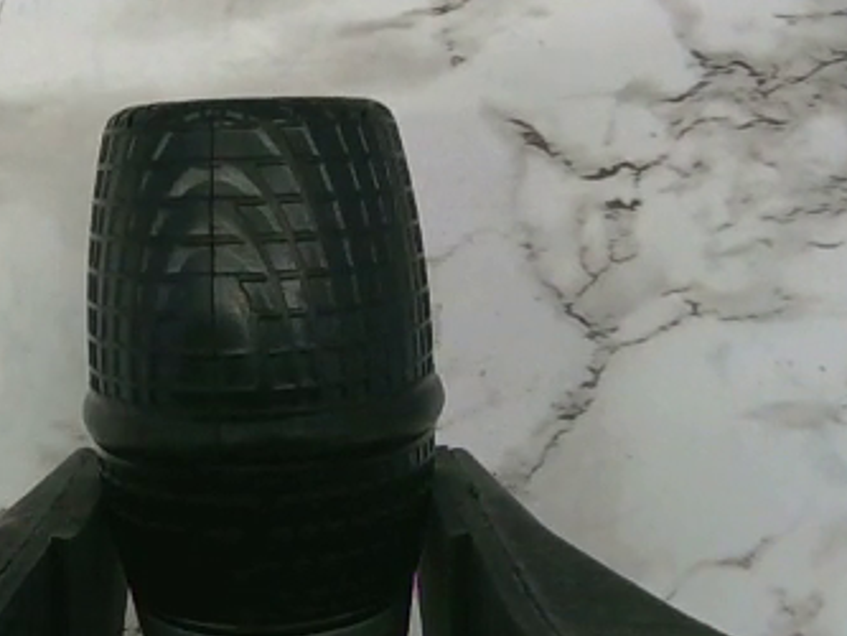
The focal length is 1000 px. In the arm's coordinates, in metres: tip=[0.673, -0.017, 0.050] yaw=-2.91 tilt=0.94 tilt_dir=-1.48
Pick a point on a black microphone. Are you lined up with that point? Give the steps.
Black microphone: pixel (263, 408)
Spot straight below the gripper: (276, 470)
Offset right in the image ≈ -0.008 m
Offset up in the image ≈ 0.010 m
Image right, in the arm's axes = (cos(yaw), sin(yaw)) = (cos(-2.91), sin(-2.91)) = (-0.973, -0.230)
Image up, in the arm's axes = (-sin(yaw), cos(yaw)) = (0.230, -0.973)
Move = offset right × image right + offset up × image up = -0.008 × (-0.973, -0.230) + 0.010 × (0.230, -0.973) = (0.010, -0.008) m
New position = tip + move = (0.673, -0.017) + (0.010, -0.008) = (0.683, -0.025) m
Distance to move = √(0.010² + (-0.008)²) = 0.013 m
Lined up (within 0.02 m)? 0.013 < 0.02, so yes
